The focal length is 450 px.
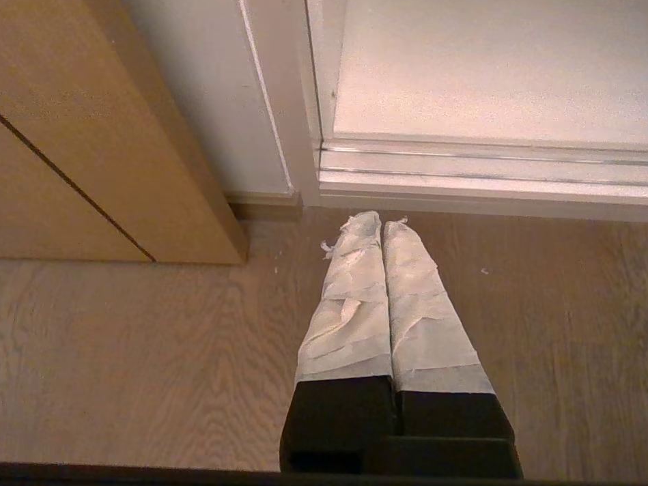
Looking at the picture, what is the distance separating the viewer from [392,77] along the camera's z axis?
0.858m

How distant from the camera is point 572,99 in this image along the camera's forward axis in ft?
2.660

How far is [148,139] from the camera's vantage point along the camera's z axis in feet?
1.505

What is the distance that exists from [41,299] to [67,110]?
50.3 centimetres

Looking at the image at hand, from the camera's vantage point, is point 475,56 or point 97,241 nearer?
point 97,241

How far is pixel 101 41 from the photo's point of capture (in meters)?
0.346

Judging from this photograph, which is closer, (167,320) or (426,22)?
(167,320)

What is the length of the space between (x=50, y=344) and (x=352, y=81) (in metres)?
0.719

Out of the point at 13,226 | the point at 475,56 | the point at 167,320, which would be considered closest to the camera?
the point at 13,226

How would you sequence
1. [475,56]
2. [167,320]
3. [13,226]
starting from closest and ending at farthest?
[13,226] → [167,320] → [475,56]

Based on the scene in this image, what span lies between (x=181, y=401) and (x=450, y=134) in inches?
25.32

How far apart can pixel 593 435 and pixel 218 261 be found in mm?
651

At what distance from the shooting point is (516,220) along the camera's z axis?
802 mm

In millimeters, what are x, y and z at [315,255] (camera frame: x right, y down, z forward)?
(-15, 23, 795)

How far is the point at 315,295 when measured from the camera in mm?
763

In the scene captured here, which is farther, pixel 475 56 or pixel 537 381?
pixel 475 56

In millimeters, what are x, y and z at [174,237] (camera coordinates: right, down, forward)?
(-227, -9, 680)

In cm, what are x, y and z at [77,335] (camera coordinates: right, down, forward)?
(-42.0, 15.8, 76.0)

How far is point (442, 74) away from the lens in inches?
33.61

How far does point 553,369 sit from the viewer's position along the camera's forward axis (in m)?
0.686

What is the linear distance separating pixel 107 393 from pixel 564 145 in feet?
2.900

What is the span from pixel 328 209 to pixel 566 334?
459mm

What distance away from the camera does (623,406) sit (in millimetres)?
656
